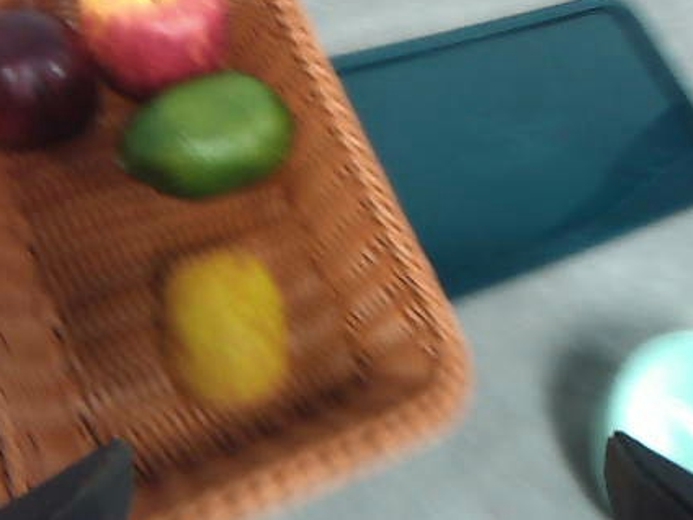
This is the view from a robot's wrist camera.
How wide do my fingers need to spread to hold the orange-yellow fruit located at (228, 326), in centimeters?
Approximately 5 centimeters.
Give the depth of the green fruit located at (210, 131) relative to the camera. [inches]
It's roughly 14 inches from the lens.
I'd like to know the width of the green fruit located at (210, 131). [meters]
Around 0.05 meters, I'd say.
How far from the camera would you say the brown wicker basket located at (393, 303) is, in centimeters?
I'd estimate 35 centimeters.
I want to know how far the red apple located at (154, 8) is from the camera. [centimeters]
The camera is 34 centimeters from the red apple located at (154, 8).
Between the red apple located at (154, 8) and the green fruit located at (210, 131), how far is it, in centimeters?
Around 6 centimeters.
